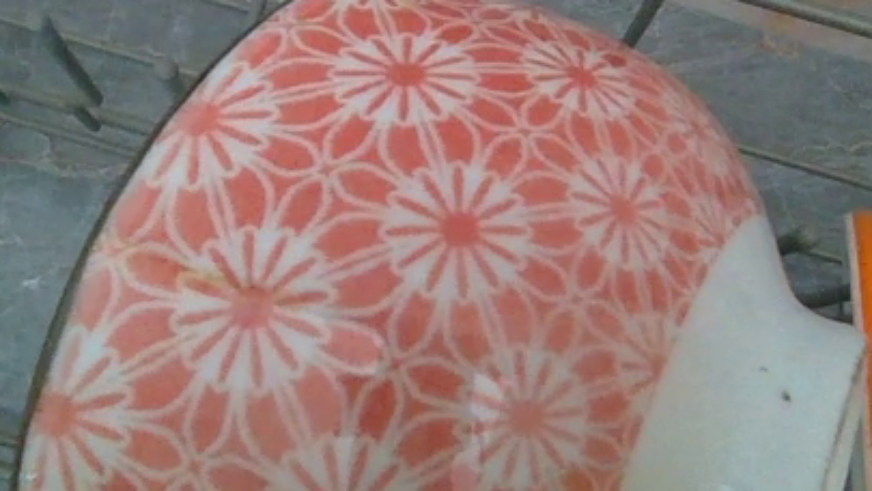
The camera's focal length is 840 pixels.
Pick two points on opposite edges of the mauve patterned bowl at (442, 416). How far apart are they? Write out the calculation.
Physical span ≈ 7.4 cm
Edges: (46, 355), (860, 355)
Span in pixels = 860 - 46 = 814 px
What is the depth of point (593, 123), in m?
0.079
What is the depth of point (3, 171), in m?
0.285
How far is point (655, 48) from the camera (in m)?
0.303
